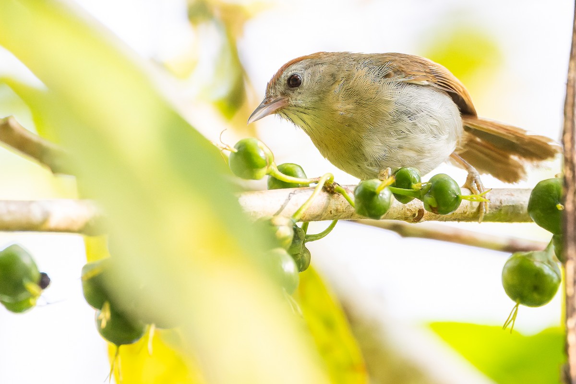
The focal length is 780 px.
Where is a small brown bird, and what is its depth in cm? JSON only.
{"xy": [395, 116], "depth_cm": 32.5}
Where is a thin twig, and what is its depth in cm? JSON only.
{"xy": [457, 235], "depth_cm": 29.7}
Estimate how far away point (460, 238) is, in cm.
29.6
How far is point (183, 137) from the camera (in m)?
0.166
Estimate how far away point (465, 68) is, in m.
0.394
